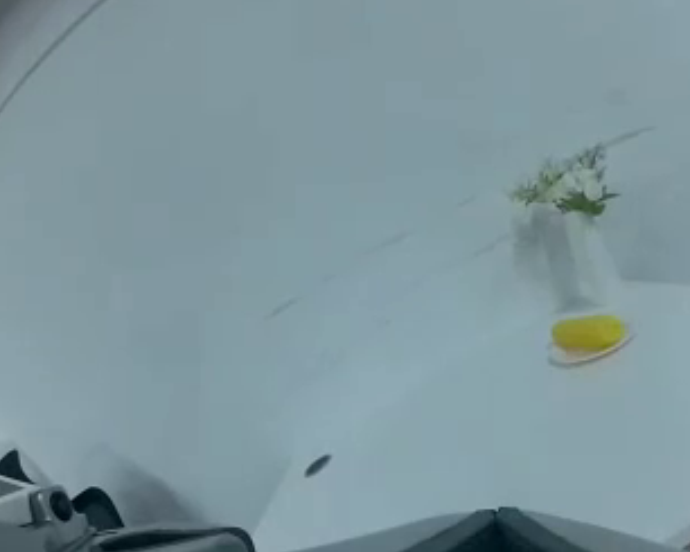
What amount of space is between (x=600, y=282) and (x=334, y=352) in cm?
60.1

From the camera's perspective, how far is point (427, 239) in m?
0.75

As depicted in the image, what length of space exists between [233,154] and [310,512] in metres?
0.74

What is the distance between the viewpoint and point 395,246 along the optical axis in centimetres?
76.2

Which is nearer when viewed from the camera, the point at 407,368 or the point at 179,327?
the point at 407,368

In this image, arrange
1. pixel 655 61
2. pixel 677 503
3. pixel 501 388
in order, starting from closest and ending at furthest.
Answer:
1. pixel 677 503
2. pixel 501 388
3. pixel 655 61

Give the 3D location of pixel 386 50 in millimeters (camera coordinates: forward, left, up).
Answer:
(764, -58, 523)

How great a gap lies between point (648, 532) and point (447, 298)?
630mm

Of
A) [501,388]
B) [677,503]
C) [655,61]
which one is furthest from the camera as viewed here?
[655,61]

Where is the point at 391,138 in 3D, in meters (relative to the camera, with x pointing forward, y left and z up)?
(0.763, -0.087, 0.306)

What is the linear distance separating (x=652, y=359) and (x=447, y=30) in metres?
0.84

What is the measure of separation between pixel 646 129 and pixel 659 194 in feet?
0.60

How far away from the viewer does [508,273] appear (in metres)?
0.71

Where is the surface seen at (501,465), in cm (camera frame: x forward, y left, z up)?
(31.7, -16.4, -21.5)

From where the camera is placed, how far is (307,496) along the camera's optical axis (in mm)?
566

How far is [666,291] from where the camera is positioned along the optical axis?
1.427 feet

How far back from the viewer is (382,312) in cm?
77.0

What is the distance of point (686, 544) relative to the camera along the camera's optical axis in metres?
0.10

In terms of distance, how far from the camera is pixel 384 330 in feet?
2.52

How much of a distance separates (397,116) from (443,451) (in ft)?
2.27

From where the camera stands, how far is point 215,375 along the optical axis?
0.85m

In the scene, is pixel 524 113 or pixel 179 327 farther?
pixel 179 327
